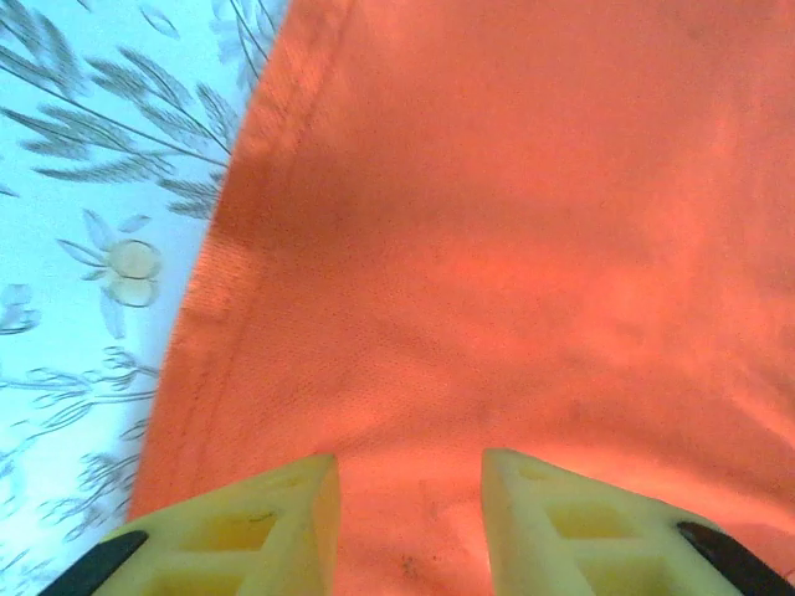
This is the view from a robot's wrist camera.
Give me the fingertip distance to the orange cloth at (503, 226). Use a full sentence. The separation between the fingertips and the orange cloth measures 11.7cm.
